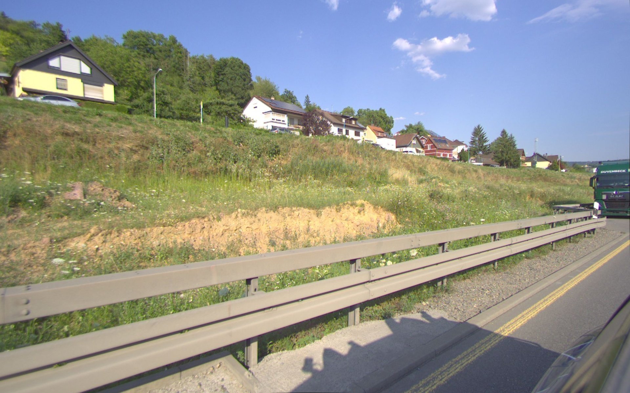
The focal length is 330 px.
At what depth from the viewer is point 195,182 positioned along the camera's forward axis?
19110 millimetres

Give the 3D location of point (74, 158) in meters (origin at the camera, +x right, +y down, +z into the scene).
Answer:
(-12.26, -1.72, 16.89)

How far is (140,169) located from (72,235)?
13.4 m

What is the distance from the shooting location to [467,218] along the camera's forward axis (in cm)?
1243

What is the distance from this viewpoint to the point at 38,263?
19.3 ft

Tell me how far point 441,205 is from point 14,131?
21713 mm

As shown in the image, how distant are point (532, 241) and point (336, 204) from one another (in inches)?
257

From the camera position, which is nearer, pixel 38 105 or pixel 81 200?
pixel 81 200

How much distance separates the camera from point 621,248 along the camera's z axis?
8847mm

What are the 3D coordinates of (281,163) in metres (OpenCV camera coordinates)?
(-2.39, -2.29, 26.22)

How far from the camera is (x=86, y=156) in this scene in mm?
16715

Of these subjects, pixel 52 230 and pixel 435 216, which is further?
pixel 435 216

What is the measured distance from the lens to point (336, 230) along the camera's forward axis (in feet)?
35.2

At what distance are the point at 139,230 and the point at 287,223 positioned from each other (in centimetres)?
414

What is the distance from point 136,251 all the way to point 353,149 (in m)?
31.0

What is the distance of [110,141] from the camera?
19.2m

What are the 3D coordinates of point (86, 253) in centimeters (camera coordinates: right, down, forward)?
(-431, 113, 627)

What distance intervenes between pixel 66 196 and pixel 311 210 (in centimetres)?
727

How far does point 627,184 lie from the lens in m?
21.4

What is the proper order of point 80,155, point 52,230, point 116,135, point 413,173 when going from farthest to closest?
point 413,173 → point 116,135 → point 80,155 → point 52,230

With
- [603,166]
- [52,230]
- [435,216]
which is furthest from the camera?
[603,166]

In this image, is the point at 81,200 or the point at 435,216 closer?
the point at 81,200

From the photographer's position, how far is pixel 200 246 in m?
7.39
